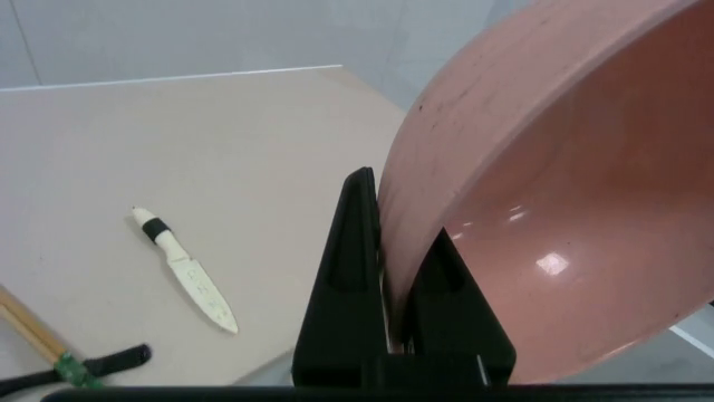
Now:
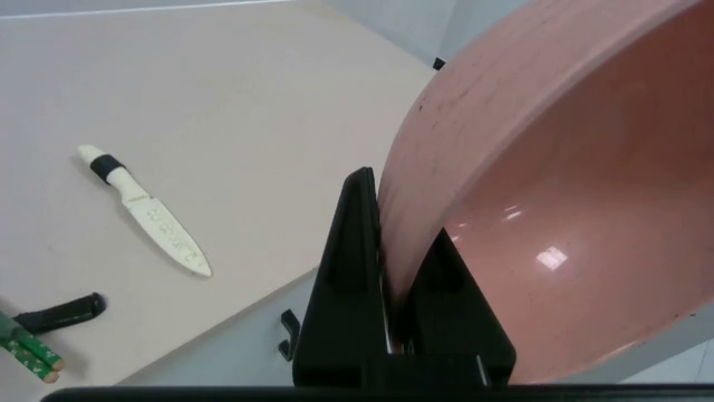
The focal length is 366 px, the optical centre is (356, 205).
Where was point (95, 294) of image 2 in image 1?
[143, 344]
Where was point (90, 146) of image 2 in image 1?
[143, 210]
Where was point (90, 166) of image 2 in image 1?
[142, 228]
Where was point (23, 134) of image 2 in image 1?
[88, 196]
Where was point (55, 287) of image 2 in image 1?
[112, 336]
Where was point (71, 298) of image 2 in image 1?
[125, 347]
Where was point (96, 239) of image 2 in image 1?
[145, 294]
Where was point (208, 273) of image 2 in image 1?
[235, 330]
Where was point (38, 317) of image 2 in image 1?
[99, 364]
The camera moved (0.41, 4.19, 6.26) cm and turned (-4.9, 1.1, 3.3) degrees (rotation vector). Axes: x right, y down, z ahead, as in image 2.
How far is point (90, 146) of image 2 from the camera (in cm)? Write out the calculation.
Same point in image 1: (143, 210)
Lens distortion: small
With the camera's turn undone = (143, 210) rotated by (4.9, -1.1, -3.3) degrees = (133, 191)
Shift in y = 191 - 146 = 45 px
Pixels from centre = 191 - 205 = -14 px
Depth = (focal length * move down - pixels from centre * move ahead) / shift = (366 * 4.19 - (-14) * 6.26) / 45 = (1533.54 - (-87.64)) / 45 = 1621.18 / 45 = 36.0 cm
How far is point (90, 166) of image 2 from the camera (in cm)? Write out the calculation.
Same point in image 1: (142, 228)
Lens distortion: small
With the camera's turn undone = (142, 228) rotated by (4.9, -1.1, -3.3) degrees = (134, 209)
Shift in x = 134 - 90 = 44 px
Pixels from centre = 134 - 356 = -222 px
Depth = (focal length * move right - pixels from centre * move ahead) / shift = (366 * 0.41 - (-222) * 6.26) / 44 = (150.06 - (-1389.72)) / 44 = 1539.78 / 44 = 35.0 cm
